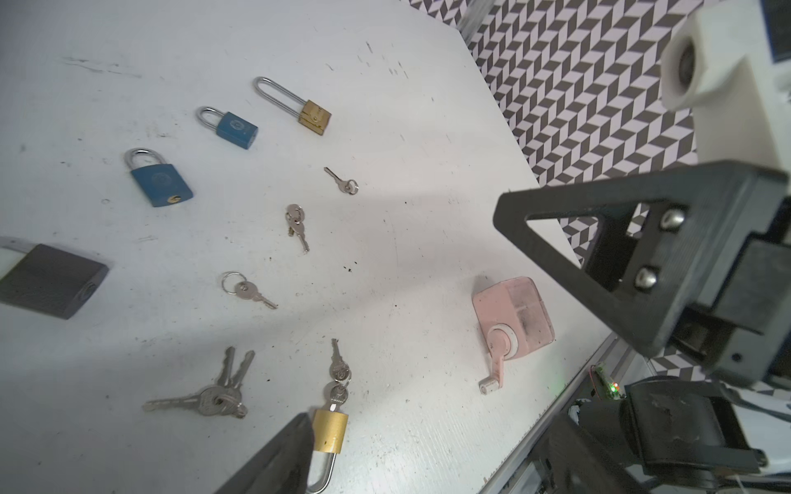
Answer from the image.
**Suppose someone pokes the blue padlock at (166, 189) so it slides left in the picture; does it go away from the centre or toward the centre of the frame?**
away from the centre

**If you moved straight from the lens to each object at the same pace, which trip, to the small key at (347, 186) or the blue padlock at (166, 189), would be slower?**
the small key

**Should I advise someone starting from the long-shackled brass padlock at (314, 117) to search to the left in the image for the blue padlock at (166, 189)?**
yes

